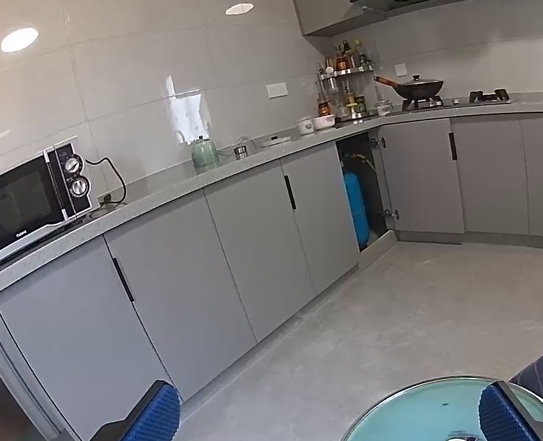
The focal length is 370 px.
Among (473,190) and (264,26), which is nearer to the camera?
(473,190)

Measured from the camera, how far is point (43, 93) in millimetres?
1386

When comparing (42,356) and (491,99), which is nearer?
(42,356)

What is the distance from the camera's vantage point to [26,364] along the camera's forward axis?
85.0cm

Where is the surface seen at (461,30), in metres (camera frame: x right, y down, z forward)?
(1.154, -1.304, 1.994)

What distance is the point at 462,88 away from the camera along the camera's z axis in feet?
6.997

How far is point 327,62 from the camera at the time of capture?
2595mm

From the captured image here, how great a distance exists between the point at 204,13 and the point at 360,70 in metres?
1.153

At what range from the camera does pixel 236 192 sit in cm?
139.1

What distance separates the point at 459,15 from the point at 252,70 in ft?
4.522

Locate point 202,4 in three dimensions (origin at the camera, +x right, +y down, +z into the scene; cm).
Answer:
(-44.3, -127.4, 191.6)

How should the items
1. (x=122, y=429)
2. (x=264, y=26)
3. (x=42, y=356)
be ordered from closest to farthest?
(x=122, y=429) < (x=42, y=356) < (x=264, y=26)

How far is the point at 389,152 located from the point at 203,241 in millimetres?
1299

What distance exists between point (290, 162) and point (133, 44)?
1.035m

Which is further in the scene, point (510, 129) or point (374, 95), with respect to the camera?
point (374, 95)

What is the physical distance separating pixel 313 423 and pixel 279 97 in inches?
75.84

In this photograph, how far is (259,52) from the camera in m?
2.220

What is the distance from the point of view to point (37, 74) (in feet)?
4.448

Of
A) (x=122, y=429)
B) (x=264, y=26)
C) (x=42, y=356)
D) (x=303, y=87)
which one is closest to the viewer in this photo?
(x=122, y=429)

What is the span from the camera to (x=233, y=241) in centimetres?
138.9

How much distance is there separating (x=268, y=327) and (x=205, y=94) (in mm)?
1283

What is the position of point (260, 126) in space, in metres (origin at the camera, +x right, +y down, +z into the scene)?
(-0.076, -0.573, 2.239)

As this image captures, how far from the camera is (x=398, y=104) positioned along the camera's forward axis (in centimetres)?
230.2
